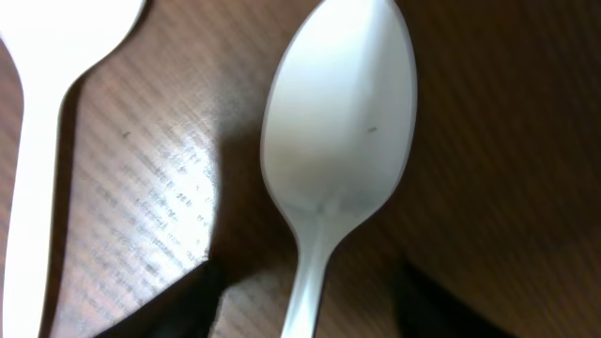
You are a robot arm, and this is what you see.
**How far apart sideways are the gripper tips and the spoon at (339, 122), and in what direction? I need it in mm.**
10 mm to the right

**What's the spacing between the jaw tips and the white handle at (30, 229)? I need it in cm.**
8.3 cm

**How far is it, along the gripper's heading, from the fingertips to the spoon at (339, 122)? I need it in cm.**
0.6 cm

